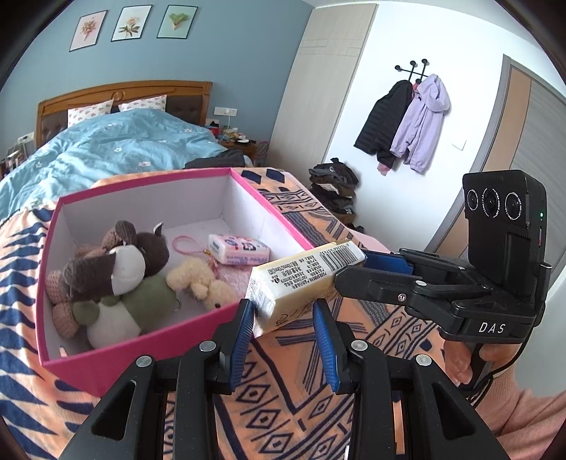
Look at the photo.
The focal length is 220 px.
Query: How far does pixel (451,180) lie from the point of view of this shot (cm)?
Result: Roughly 103.4 cm.
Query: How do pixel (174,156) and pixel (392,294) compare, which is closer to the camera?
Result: Pixel (392,294).
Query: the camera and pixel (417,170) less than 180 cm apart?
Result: Yes.
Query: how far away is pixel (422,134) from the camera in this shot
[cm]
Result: Roughly 102.6 cm.
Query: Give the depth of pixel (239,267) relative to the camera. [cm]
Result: Roughly 28.4 cm.
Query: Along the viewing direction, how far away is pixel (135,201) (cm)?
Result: Roughly 26.6 cm.
